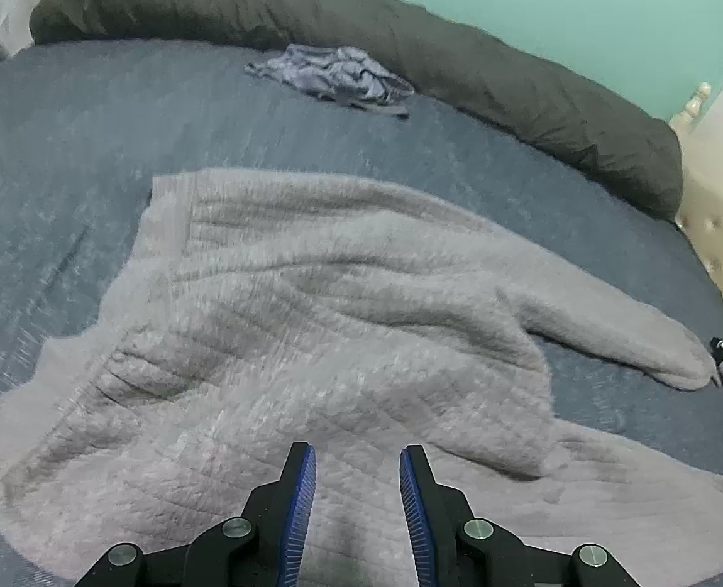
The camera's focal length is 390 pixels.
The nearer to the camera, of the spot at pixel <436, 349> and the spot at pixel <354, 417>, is the spot at pixel <354, 417>.
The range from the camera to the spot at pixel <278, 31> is 641 mm.
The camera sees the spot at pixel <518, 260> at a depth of 422 mm.
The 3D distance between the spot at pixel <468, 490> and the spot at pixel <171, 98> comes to 587 mm.
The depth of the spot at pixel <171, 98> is 459 mm.
